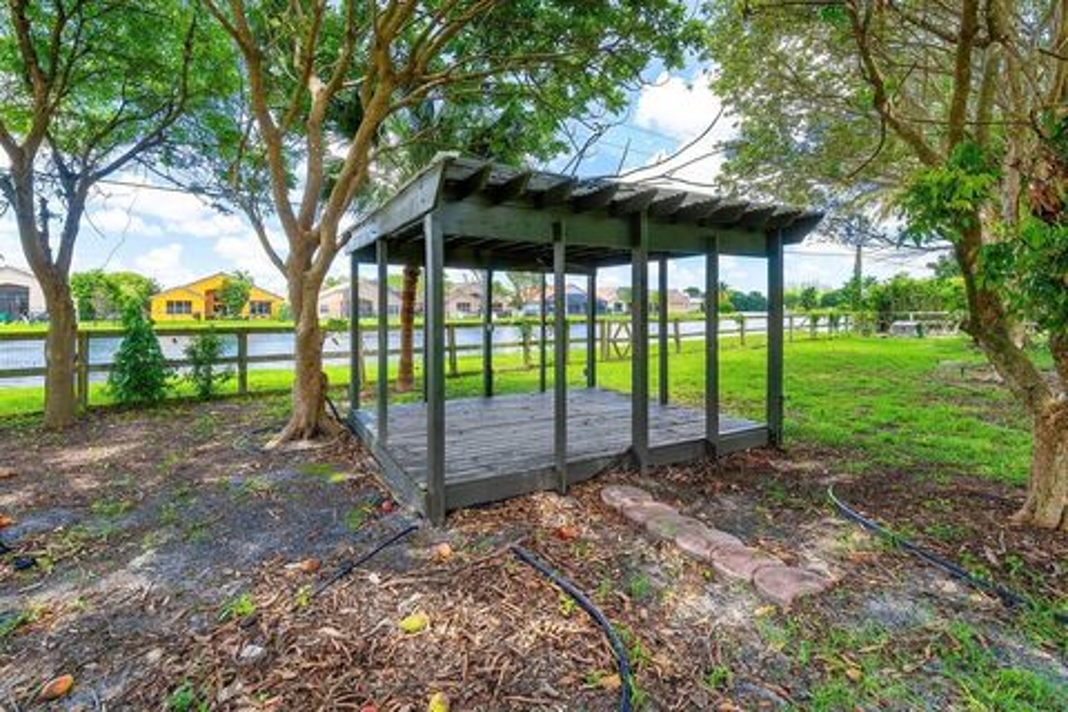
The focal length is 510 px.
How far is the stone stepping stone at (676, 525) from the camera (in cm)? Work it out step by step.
Edge pixels: (644, 527), (699, 525)
Physical size ≈ 36.0 cm
Apparent size = √((699 - 644)² + (527 - 525)²) = 55 px
Distance = focal length × physical size / apparent size = 510 × 36.0 / 55 = 333.8 cm
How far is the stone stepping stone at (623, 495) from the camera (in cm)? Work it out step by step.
Edge pixels: (601, 497), (652, 497)
Physical size ≈ 38.9 cm
Apparent size = 652 - 601 = 51 px
Distance = focal length × physical size / apparent size = 510 × 38.9 / 51 = 389.0 cm
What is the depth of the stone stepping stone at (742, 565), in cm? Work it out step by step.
Edge pixels: (710, 560), (782, 563)
Physical size ≈ 39.6 cm
Apparent size = √((782 - 710)² + (563 - 560)²) = 72 px
Distance = focal length × physical size / apparent size = 510 × 39.6 / 72 = 280.5 cm
